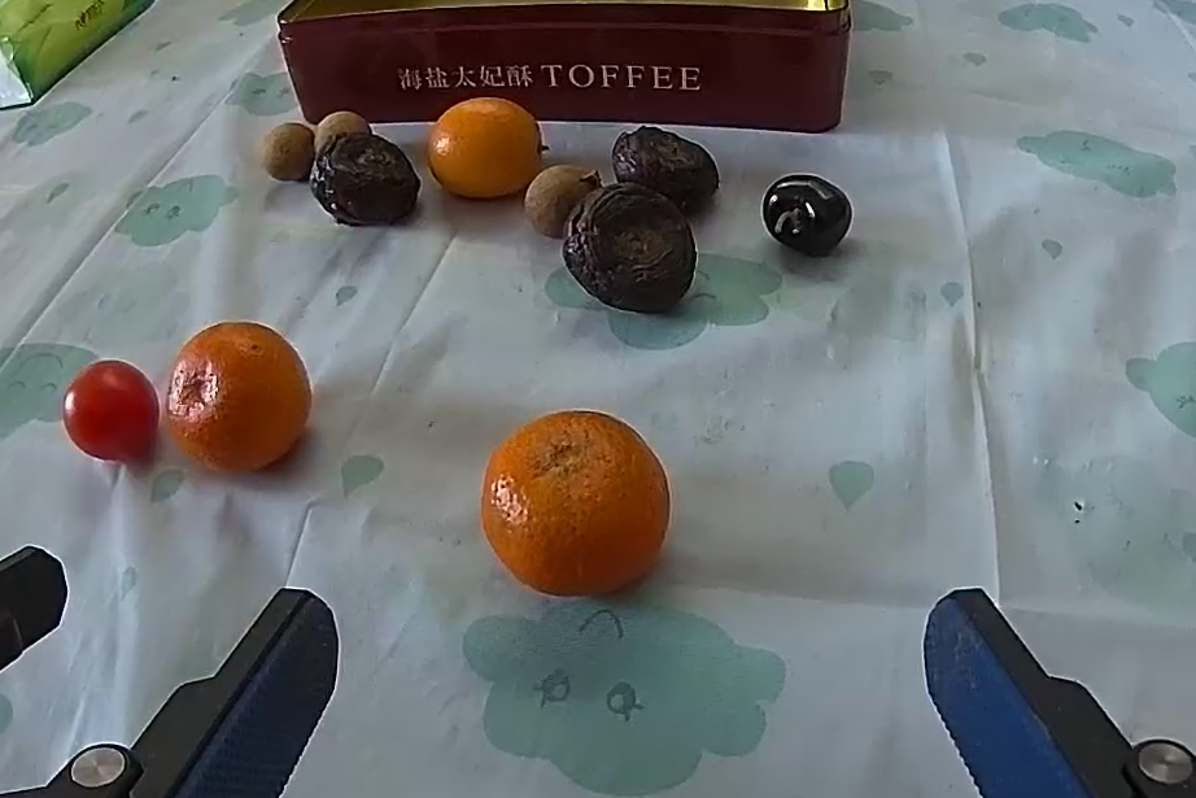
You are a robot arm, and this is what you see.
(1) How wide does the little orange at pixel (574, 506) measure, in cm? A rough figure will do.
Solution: 4
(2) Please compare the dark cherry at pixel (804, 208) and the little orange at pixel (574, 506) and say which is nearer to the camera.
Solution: little orange
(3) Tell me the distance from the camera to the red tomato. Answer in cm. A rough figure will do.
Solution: 20
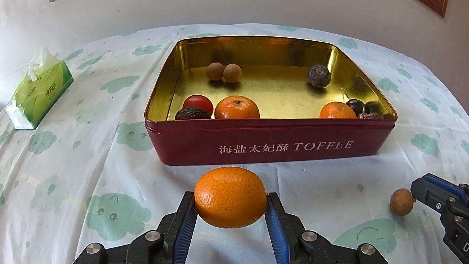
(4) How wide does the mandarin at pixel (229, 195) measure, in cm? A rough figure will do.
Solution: 4
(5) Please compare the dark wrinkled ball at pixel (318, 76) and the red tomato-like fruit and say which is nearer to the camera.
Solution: red tomato-like fruit
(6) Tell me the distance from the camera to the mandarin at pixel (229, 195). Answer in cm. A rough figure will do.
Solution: 10
